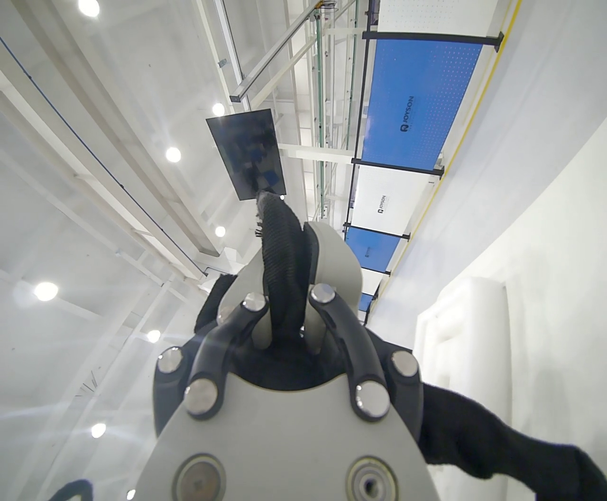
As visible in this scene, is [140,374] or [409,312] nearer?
[409,312]

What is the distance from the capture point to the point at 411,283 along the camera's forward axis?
326.3 centimetres

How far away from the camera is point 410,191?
3.295 meters

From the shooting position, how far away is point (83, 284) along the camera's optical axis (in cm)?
284.5

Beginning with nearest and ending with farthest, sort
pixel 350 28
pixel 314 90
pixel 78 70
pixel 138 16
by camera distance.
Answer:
pixel 78 70, pixel 138 16, pixel 350 28, pixel 314 90

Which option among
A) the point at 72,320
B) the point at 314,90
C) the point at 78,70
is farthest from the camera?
the point at 314,90

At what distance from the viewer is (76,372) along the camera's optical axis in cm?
284.6

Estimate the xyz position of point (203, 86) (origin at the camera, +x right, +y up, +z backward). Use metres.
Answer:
(-1.331, 2.414, -3.380)

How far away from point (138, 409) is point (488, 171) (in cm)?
568.6

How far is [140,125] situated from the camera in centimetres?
267.1

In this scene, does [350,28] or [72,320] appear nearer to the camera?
[72,320]

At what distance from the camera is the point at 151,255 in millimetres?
3611

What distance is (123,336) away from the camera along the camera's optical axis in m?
3.401

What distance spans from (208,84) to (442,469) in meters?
4.460

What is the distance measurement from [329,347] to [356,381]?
0.025m

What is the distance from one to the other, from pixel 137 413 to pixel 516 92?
613.7 cm

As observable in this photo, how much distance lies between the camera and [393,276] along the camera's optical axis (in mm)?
4566

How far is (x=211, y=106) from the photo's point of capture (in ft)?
11.839

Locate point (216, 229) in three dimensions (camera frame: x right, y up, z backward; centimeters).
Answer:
(-151.4, 29.6, -458.0)

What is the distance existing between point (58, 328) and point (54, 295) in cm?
43.8

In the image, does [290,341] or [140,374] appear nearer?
[290,341]

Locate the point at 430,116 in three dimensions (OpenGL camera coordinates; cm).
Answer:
(157.7, 144.3, -244.6)

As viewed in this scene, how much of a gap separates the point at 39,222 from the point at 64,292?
885mm
